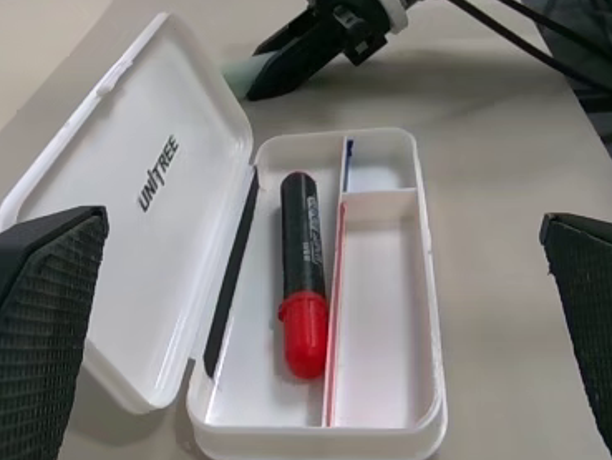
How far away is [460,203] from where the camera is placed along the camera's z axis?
318mm

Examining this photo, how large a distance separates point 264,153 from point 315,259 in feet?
0.299

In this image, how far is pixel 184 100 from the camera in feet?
1.025

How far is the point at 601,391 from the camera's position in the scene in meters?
0.089

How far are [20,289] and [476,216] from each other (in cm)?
26.2

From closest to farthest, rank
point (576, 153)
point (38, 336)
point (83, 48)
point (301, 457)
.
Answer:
point (38, 336), point (301, 457), point (576, 153), point (83, 48)

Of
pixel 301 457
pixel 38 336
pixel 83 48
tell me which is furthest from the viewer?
pixel 83 48

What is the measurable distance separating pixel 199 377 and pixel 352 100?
234 millimetres

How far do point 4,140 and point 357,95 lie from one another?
0.803 ft

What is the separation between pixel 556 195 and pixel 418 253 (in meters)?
0.085

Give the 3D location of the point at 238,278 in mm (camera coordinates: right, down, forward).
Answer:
(-30, 21, 287)

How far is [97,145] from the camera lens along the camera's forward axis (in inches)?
9.27

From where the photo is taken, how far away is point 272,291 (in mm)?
281

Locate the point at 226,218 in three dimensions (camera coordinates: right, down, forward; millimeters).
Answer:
(-39, -6, 314)

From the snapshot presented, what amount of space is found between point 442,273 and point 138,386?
5.28 inches

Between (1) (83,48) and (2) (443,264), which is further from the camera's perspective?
(1) (83,48)

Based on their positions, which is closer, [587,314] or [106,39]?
[587,314]

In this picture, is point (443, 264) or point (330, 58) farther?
point (330, 58)

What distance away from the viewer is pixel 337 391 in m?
0.234

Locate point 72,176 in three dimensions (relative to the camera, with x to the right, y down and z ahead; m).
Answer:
(-0.079, -0.018, 0.217)

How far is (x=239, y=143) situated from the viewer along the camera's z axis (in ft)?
1.161

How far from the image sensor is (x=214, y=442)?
220 millimetres

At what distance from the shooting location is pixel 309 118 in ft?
1.318
